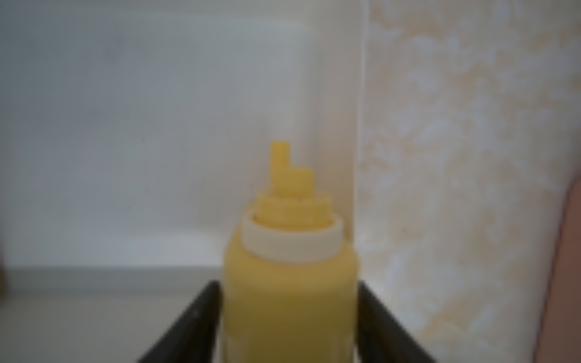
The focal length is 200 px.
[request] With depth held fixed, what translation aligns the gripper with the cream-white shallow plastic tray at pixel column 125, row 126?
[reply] 9.7 cm to the left, then 5.9 cm up
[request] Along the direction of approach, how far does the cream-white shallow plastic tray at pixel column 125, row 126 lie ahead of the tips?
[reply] 6.0 cm
